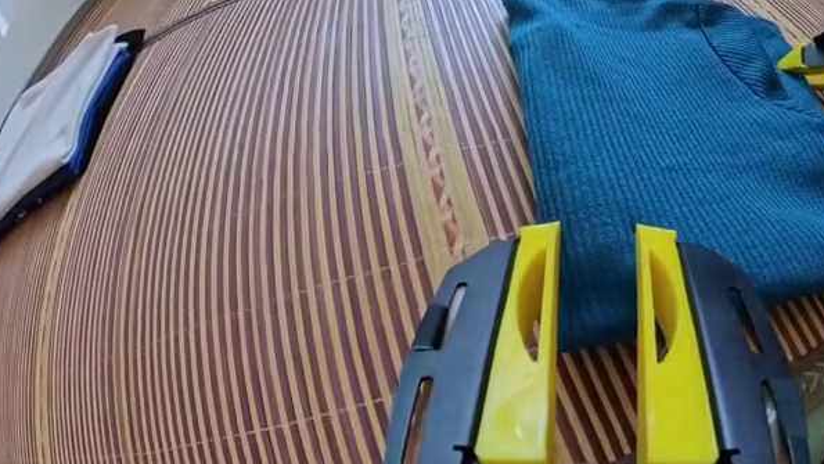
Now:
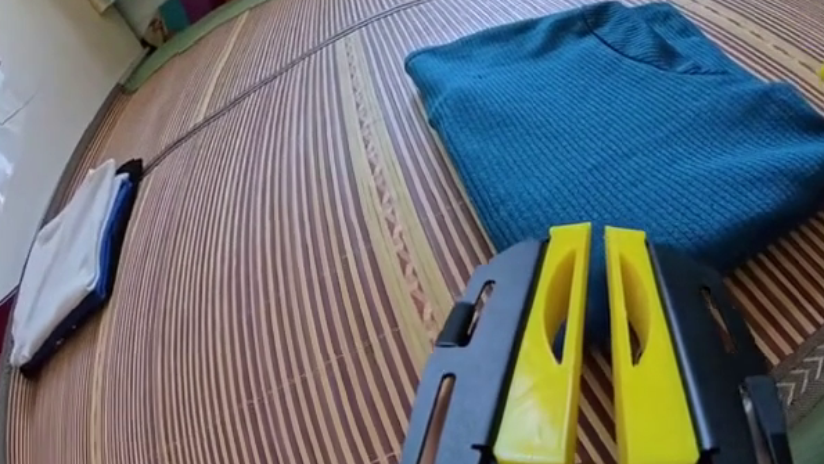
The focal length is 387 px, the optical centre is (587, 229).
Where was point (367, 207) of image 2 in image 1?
[402, 122]
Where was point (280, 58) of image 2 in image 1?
out of view
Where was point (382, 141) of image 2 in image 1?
[426, 58]
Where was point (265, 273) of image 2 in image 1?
[271, 172]
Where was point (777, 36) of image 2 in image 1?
out of view
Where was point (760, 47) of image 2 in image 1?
hidden
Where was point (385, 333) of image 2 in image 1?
[408, 261]
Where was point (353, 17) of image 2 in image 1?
out of view
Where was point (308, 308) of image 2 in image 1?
[319, 218]
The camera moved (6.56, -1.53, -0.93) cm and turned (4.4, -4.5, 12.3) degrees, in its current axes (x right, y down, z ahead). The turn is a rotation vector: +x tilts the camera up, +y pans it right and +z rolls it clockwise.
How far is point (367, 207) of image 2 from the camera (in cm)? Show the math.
Same point in image 1: (402, 122)
Lens distortion: too large to triangulate
Depth by eye ≈ 37.2 cm
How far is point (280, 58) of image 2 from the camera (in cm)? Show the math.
Same point in image 1: out of view, so can't triangulate
Depth by eye ≈ 64.6 cm
